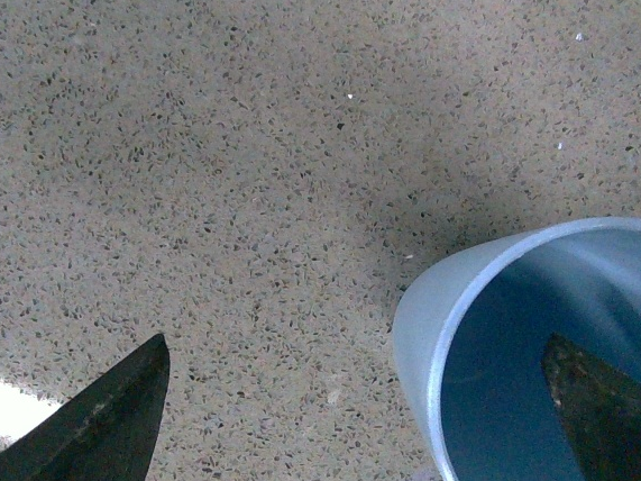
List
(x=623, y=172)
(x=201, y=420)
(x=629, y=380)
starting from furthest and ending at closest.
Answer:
1. (x=623, y=172)
2. (x=201, y=420)
3. (x=629, y=380)

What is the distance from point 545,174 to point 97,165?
20.1 centimetres

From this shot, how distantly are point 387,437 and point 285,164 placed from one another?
12.7 cm

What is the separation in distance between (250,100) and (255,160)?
27mm

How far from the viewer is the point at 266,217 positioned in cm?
19.8

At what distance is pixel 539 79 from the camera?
21.2 centimetres

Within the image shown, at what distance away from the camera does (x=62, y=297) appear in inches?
7.45

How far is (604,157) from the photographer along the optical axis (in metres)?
0.209

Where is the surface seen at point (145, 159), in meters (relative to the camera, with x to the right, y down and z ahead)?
(-0.078, -0.036, 0.197)

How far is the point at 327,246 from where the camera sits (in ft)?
0.648

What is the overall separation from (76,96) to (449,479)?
0.680 ft

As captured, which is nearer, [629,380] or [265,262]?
[629,380]

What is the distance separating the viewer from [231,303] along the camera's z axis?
0.193 m

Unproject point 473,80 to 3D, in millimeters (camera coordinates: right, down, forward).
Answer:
(70, -74, 210)

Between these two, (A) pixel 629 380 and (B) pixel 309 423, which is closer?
(A) pixel 629 380

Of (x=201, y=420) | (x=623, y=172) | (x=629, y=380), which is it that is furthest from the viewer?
(x=623, y=172)

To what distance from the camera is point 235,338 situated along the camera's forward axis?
0.192 metres

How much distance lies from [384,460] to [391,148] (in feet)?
0.447

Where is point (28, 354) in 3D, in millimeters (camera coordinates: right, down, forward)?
(-126, 49, 186)

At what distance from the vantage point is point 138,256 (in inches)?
7.58

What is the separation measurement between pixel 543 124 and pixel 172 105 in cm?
17.0

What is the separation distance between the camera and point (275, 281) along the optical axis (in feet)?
0.639
